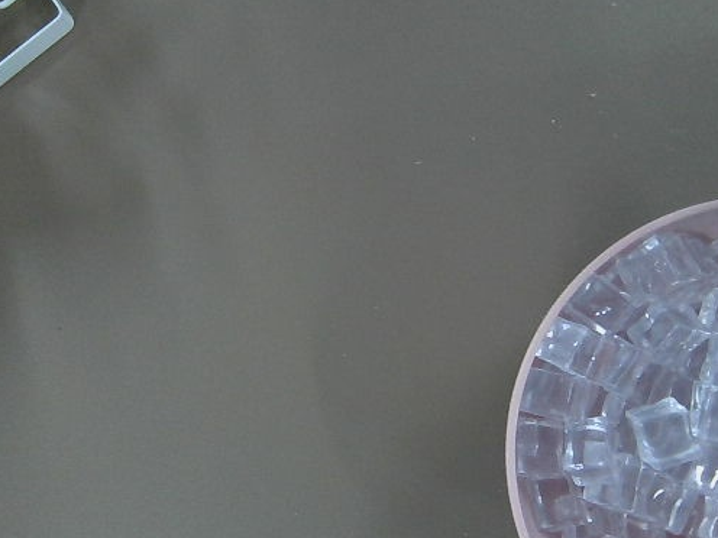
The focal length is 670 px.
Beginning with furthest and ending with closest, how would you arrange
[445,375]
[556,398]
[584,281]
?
[445,375] > [556,398] > [584,281]

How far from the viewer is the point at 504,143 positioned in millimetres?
361

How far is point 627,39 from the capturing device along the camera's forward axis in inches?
14.23

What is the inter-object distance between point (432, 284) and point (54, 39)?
245mm

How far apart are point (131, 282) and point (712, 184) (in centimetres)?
31.3

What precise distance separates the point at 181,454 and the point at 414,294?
151 millimetres

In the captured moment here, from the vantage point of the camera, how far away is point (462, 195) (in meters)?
0.360

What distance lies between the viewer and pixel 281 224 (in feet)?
1.191

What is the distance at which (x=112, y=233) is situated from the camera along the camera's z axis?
0.367m

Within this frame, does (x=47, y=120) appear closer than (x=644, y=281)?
No

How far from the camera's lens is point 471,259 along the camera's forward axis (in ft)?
1.171

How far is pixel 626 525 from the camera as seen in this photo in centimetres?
29.4

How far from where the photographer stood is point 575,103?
36.0cm

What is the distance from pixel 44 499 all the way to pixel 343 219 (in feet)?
0.723

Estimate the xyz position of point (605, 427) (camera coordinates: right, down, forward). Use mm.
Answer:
(107, 69, 289)

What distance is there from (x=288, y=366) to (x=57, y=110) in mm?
189

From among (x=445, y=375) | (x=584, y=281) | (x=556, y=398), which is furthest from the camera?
(x=445, y=375)

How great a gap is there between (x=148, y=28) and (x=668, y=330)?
306mm

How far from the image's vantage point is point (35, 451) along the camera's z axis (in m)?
0.360

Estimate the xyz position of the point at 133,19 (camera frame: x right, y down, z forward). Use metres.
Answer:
(-0.123, -0.136, 0.375)

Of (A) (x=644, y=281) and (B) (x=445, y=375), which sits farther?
(B) (x=445, y=375)

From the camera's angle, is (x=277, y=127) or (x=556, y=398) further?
(x=277, y=127)

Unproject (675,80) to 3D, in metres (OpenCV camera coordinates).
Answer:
(0.167, -0.100, 0.359)
